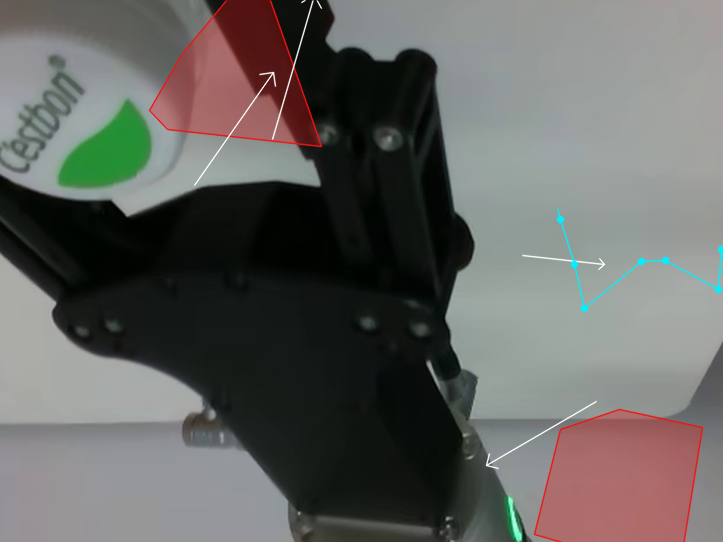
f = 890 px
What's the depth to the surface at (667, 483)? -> Roughly 26.7 in
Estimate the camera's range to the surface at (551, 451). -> Roughly 27.7 in
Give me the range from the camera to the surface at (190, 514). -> Roughly 27.8 in
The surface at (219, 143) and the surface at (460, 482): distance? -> Roughly 10.0 in
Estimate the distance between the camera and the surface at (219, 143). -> Roughly 17.8 in
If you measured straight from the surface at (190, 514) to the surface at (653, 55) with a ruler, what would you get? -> Roughly 19.7 in
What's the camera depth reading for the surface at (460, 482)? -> Roughly 10.0 in
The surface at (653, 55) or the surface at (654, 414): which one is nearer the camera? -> The surface at (653, 55)
